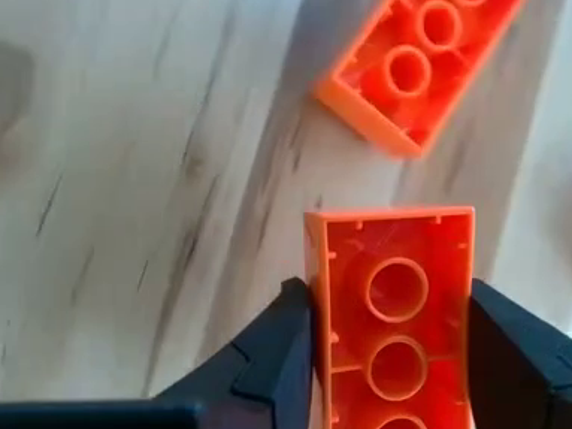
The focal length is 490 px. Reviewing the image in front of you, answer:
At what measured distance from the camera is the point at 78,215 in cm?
12.9

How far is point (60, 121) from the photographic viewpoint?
12.7 centimetres

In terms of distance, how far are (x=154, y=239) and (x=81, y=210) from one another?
0.76 inches

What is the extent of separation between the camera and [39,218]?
12.7 centimetres

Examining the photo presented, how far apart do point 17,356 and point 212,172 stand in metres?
0.07

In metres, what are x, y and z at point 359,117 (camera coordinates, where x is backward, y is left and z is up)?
(-0.129, -0.020, 0.026)

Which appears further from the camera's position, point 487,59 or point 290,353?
point 487,59

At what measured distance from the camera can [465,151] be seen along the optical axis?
156 millimetres

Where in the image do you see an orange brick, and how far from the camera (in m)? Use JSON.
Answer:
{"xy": [392, 341], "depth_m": 0.090}

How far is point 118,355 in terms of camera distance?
13.3 cm

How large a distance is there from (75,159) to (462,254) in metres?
0.10

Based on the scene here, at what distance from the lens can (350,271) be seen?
0.09 meters

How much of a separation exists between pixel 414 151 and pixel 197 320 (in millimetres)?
75

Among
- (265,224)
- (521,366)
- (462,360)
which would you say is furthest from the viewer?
(265,224)

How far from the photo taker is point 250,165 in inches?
5.47

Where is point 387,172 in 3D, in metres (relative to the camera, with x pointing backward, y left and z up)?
(-0.150, -0.032, 0.013)

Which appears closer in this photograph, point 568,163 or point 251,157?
point 251,157

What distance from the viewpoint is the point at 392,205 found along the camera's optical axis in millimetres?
151
